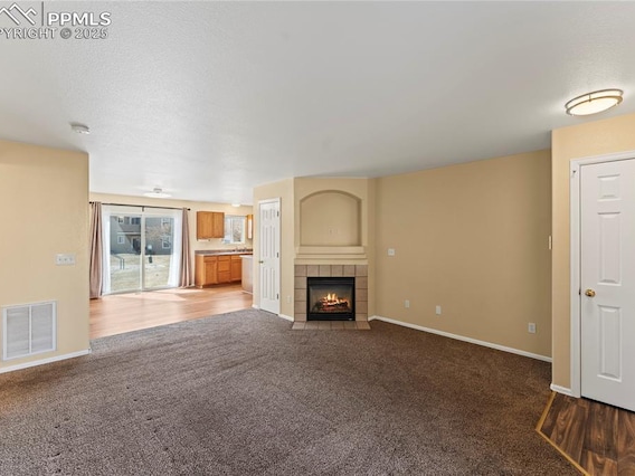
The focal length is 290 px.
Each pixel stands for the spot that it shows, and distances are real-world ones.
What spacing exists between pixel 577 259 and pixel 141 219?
8833 millimetres

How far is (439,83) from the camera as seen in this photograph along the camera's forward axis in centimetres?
193

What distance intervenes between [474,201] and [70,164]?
5.17 meters

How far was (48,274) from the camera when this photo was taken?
11.7ft

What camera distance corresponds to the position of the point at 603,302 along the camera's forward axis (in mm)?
2503

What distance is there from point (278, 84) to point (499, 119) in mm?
1923

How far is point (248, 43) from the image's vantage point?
5.10 ft

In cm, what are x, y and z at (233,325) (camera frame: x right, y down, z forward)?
(-137, 143, 488)

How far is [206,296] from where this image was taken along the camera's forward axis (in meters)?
7.32

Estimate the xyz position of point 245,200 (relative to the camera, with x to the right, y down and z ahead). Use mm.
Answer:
(-2012, -1056, 8392)

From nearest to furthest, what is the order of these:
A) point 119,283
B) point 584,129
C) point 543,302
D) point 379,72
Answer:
point 379,72 → point 584,129 → point 543,302 → point 119,283

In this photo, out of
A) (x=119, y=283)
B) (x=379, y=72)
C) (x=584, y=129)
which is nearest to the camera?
(x=379, y=72)

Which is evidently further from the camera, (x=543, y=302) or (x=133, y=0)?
(x=543, y=302)

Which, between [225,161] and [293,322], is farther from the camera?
[293,322]

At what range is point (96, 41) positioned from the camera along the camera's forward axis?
1582 mm

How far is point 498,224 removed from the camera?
12.4ft

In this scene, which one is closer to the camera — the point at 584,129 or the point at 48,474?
the point at 48,474

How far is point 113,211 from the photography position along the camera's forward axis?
295 inches

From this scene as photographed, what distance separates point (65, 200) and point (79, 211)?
0.18 metres

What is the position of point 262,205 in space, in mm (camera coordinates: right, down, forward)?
(-1079, -652, 5864)

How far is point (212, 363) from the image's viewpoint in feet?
11.3

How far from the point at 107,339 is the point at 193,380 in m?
2.12

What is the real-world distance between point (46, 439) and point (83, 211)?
258cm
